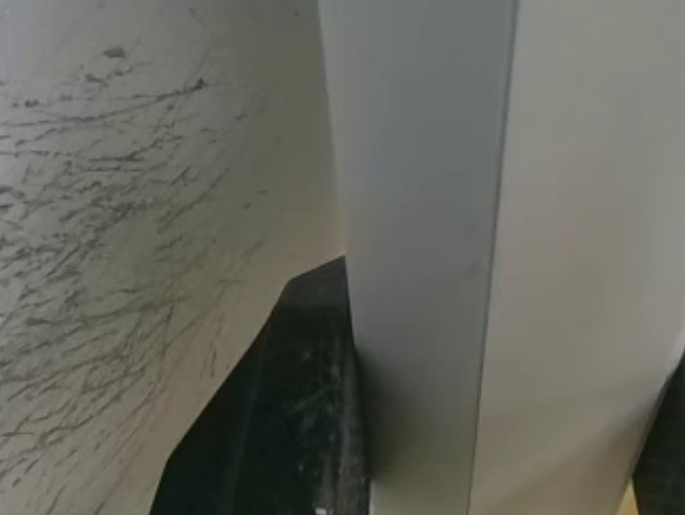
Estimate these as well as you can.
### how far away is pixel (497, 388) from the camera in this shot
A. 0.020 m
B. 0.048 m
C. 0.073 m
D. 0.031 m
C

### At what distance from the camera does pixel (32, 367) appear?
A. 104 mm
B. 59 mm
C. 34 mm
A

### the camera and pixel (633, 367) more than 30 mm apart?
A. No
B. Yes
B

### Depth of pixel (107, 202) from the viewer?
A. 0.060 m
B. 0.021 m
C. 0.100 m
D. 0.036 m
C

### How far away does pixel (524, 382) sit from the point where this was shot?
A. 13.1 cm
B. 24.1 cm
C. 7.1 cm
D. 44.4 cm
C

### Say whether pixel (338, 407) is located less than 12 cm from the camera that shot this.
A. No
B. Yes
B

